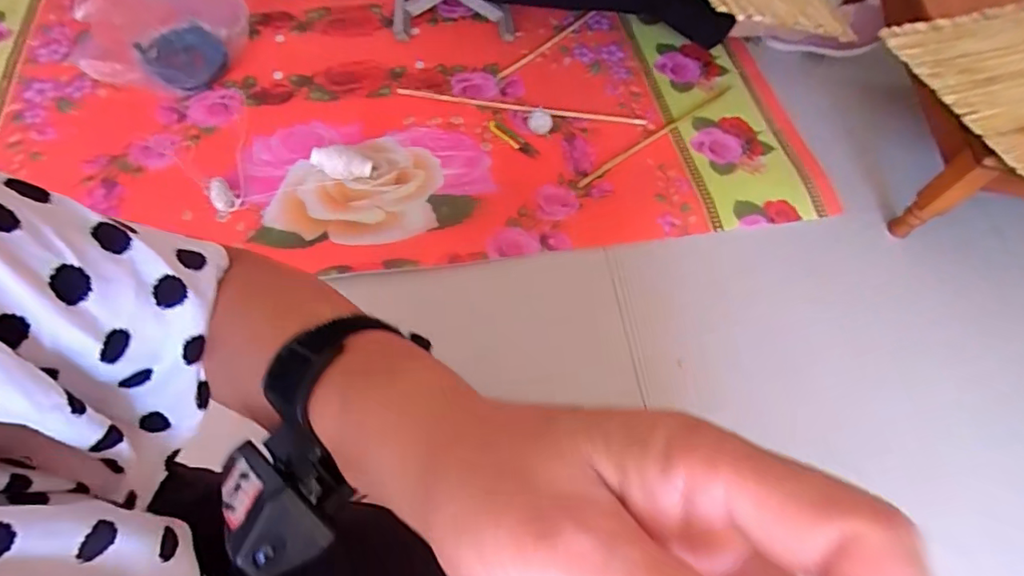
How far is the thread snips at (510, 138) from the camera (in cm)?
103.7
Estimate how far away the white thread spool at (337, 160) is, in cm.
92.8
